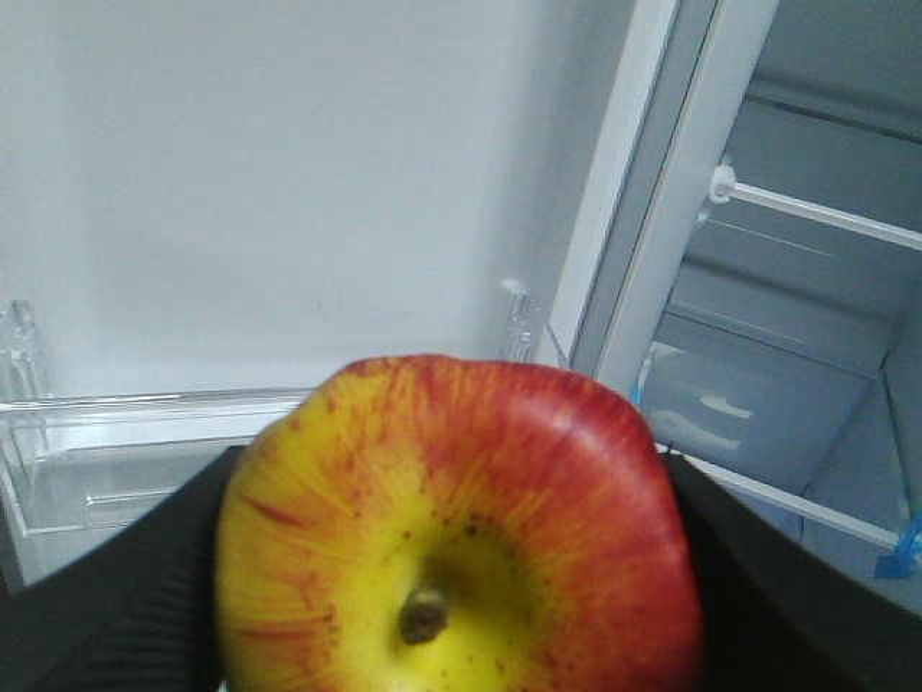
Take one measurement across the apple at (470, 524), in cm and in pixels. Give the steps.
Actual size ~ 5.7 cm
Endpoints: (219, 524), (680, 524)
Apparent size = 680 - 219 = 461 px
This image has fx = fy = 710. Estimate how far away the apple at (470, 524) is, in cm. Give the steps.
Depth = focal length * actual size / apparent size = 710 * 5.7 / 461 = 8.8 cm
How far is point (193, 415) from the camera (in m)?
0.423
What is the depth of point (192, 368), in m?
0.416
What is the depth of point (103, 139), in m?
0.332
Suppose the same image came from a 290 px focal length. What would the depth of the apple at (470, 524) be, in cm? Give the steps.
Depth = focal length * actual size / apparent size = 290 * 5.7 / 461 = 3.6 cm
